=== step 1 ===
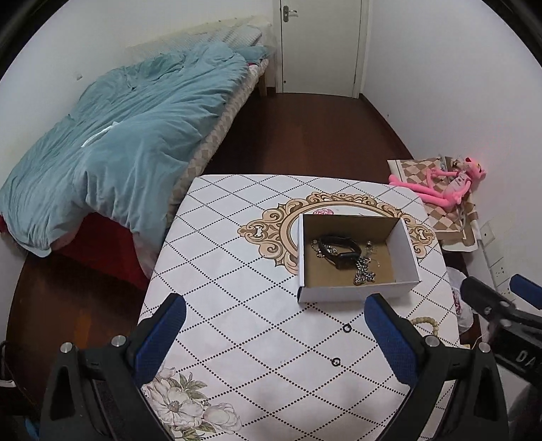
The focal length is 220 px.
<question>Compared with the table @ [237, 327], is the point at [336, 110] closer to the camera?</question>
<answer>No</answer>
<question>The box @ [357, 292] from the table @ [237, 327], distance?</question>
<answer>I get 18.1 cm.</answer>
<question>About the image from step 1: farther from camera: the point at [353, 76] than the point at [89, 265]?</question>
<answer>Yes</answer>
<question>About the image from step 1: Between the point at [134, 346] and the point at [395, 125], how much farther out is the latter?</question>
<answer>Around 133.4 cm deeper.</answer>
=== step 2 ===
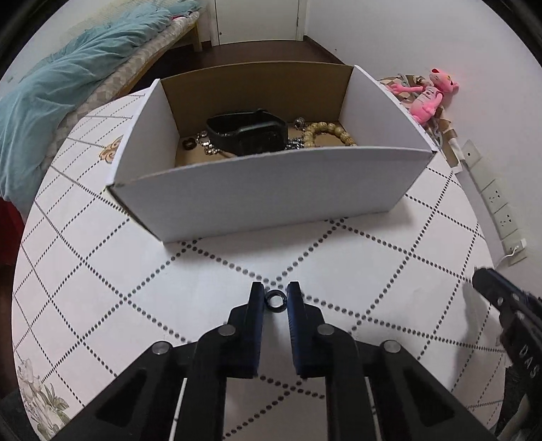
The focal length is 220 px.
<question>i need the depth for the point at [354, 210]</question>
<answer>About 14.6 cm.</answer>
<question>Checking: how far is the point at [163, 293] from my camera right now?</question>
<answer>Its depth is about 12.6 cm.</answer>
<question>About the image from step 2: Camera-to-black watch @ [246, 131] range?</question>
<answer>Maybe 15.1 cm.</answer>
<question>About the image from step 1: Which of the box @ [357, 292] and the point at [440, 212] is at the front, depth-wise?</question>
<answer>The box @ [357, 292] is in front.</answer>
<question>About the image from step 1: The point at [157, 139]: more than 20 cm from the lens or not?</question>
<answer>Yes</answer>
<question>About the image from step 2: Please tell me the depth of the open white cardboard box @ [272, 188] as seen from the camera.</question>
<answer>Estimated at 10.9 cm.</answer>
